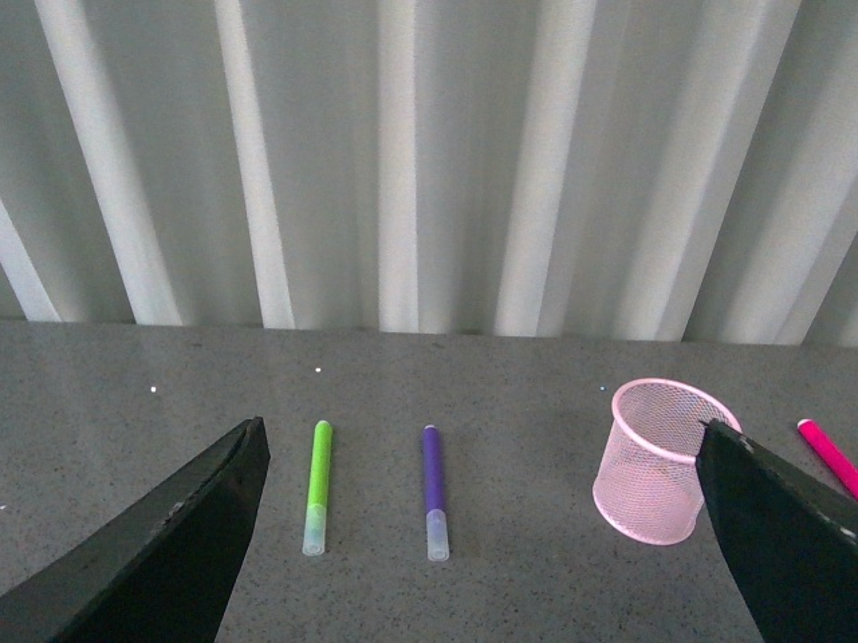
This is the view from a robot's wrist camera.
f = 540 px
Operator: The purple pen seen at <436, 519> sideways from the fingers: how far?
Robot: left 0.3 cm
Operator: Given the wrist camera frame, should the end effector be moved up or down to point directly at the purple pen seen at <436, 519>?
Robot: down
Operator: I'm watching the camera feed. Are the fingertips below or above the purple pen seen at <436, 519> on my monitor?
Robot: above
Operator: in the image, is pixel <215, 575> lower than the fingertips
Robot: yes
